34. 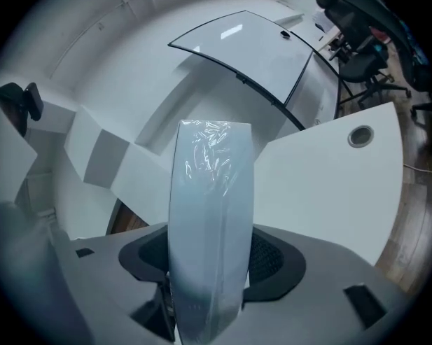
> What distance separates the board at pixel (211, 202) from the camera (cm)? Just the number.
7.6
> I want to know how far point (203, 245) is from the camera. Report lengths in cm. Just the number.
7.3
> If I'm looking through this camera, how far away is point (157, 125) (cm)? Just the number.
71.6
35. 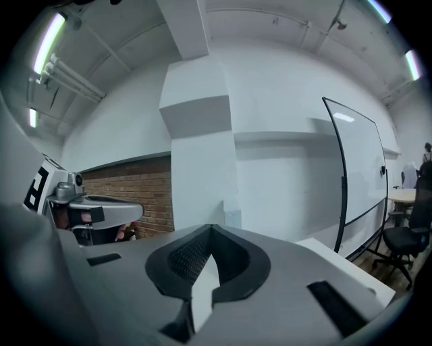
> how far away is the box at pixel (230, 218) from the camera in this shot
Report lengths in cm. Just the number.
31.1
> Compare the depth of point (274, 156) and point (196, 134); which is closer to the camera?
point (196, 134)
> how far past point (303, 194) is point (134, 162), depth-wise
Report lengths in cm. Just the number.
21.6
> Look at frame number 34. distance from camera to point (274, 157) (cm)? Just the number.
45.8
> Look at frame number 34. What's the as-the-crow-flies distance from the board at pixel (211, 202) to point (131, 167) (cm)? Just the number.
76.4
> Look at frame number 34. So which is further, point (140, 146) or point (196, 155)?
point (140, 146)
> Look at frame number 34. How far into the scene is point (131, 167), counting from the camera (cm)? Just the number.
59.2
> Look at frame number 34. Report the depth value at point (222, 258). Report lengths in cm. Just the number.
7.4
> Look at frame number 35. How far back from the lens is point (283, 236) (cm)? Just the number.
67.0
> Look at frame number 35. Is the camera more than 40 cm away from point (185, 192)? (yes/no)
yes
